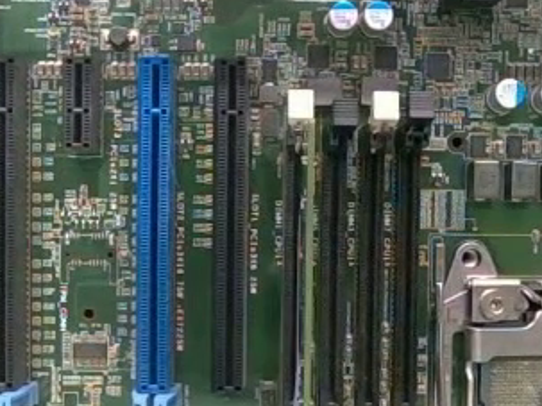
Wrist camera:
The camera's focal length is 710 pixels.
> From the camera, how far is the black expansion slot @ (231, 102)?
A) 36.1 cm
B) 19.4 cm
B
